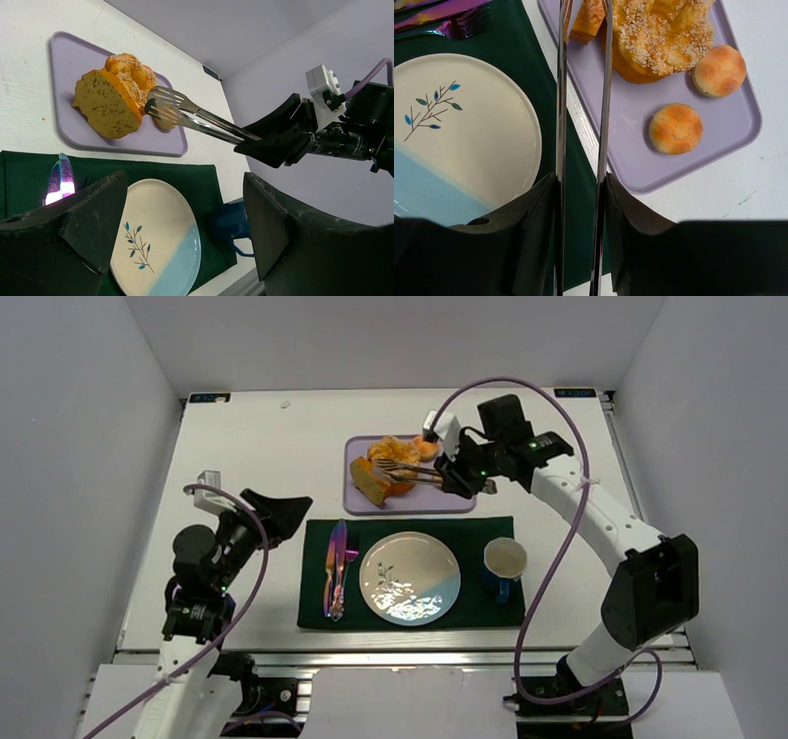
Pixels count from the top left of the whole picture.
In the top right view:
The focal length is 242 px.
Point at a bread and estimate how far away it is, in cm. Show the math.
Position in the image: (587, 18)
Endpoints: (577, 16), (600, 25)
Span in the image = √((600 − 577)² + (25 − 16)²) = 25 px
Physical span ≈ 2.4 cm
Distance = focal length × physical span / span in the image = 242 × 2.4 / 25 = 23.2 cm
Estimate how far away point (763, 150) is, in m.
0.350
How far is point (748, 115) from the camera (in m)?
0.340
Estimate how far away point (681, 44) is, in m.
0.245
